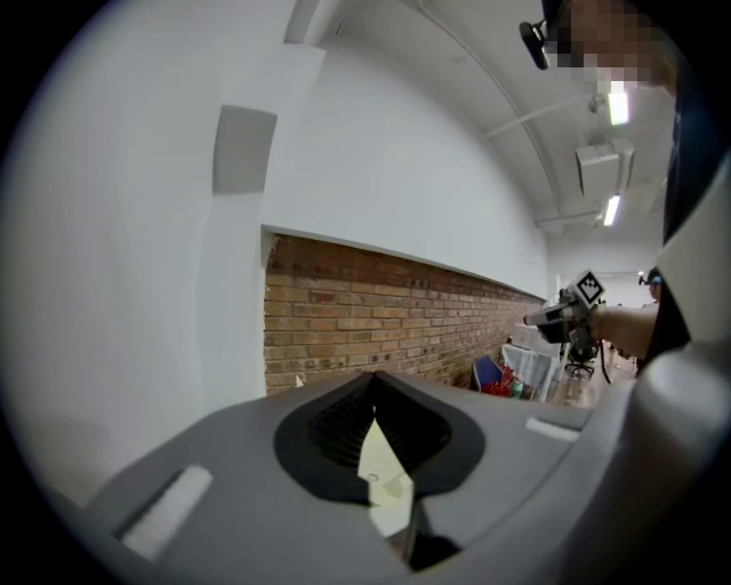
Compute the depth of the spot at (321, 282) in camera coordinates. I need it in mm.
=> 703 millimetres from the camera.
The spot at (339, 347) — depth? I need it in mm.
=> About 742 millimetres from the camera.
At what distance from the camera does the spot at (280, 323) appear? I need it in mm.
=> Close to 623 millimetres.
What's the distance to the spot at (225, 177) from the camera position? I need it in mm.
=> I'd estimate 329 millimetres.
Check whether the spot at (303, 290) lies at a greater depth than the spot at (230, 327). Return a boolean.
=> true
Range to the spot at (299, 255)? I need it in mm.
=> Somewhere near 657 millimetres.
